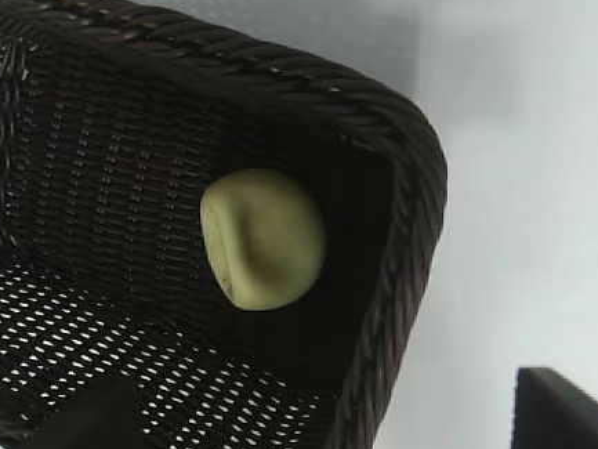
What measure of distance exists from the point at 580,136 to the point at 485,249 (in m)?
0.060

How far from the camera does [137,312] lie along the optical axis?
0.353 m

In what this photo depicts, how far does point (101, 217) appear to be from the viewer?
357 mm

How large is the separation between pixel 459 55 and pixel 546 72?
0.117ft

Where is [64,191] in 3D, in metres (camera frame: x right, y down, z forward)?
(-0.120, -0.017, 0.366)

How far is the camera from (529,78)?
0.292 meters

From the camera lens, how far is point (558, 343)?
29.5 centimetres

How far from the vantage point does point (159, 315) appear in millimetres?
350

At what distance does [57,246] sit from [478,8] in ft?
0.768

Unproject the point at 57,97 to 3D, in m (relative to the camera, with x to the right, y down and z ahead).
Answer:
(-0.120, -0.063, 0.358)

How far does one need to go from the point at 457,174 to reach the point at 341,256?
2.43 inches

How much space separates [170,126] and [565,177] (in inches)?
7.16

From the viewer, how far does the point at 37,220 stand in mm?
373

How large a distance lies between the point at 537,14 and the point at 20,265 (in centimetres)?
27.6

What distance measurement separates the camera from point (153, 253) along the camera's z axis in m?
0.348

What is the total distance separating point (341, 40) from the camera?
31.2 cm

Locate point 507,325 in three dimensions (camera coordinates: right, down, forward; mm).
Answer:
(90, 44, 303)

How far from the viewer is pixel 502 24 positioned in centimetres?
29.3
